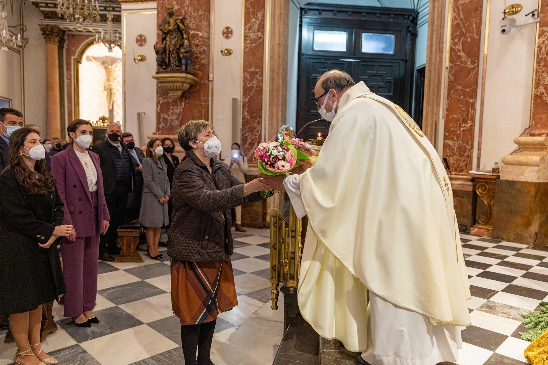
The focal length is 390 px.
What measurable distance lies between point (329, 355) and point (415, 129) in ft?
4.34

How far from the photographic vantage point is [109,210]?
5.31 metres

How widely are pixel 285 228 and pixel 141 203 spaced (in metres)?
3.35

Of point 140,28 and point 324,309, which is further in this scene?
point 140,28

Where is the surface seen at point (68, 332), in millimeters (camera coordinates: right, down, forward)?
(-1642, 1199, 3141)

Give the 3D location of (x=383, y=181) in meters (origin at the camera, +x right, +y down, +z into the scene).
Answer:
(0.53, 0.00, 1.91)

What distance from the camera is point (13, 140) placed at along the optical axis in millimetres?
2570

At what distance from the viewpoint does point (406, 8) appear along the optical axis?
1043cm

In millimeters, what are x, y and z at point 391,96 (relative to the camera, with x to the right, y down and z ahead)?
(3182, -2329, 10609)

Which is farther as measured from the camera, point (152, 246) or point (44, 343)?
point (152, 246)

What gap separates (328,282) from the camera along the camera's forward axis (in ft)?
6.72

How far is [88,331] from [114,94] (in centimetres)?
1204

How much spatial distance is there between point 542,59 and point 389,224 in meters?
6.27

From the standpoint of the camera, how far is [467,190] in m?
7.08

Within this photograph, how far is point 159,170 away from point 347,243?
398 cm

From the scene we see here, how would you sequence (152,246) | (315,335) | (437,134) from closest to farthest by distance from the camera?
(315,335)
(152,246)
(437,134)

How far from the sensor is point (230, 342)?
120 inches

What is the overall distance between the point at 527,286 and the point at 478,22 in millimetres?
5042

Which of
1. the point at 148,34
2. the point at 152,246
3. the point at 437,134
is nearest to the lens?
the point at 152,246

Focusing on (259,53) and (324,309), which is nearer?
(324,309)

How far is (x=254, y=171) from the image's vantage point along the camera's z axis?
305 inches

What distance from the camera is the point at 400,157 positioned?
1912mm

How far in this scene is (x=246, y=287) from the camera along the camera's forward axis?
4.27 m
